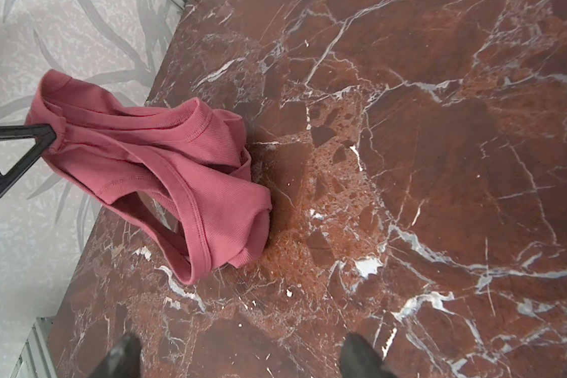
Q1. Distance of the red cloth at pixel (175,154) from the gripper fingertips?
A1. ~28.5 cm

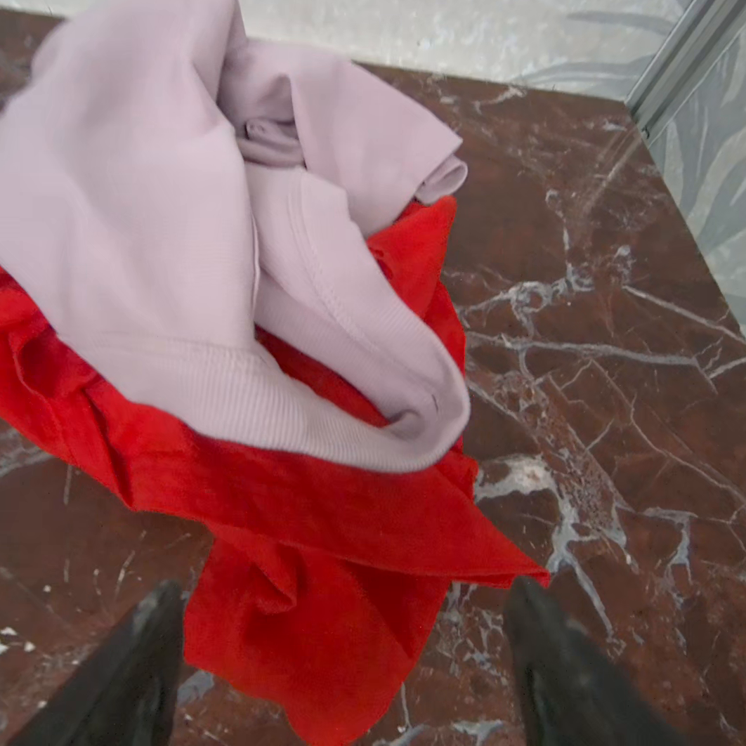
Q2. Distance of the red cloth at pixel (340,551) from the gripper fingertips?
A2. ~8.2 cm

